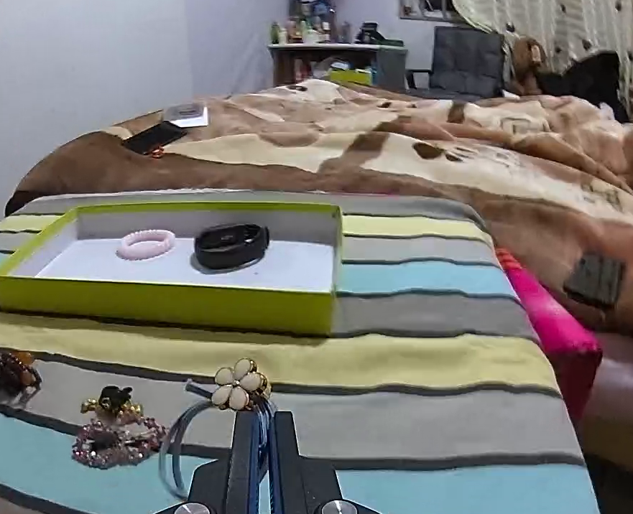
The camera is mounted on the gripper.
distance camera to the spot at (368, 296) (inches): 13
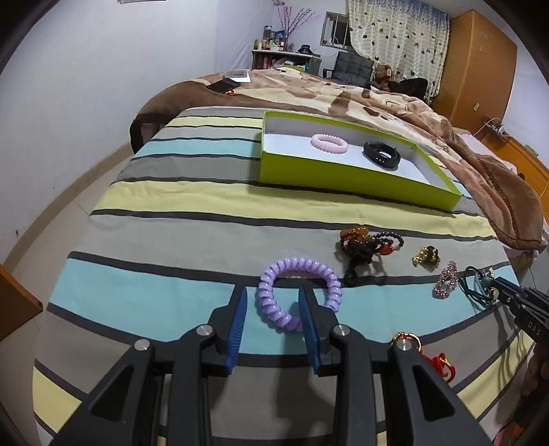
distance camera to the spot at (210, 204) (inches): 7
